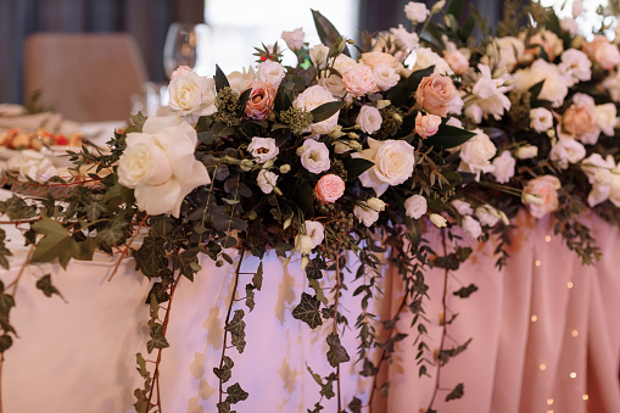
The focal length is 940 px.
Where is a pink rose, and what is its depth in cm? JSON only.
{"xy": [436, 94], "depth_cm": 116.9}
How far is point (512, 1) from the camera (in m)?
1.53
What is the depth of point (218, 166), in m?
1.08
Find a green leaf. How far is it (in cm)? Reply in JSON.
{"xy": [448, 137], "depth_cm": 120.0}
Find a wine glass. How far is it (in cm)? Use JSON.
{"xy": [182, 46], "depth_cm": 196.7}
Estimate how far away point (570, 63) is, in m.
1.43
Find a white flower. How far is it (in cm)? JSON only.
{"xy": [162, 165], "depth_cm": 100.4}
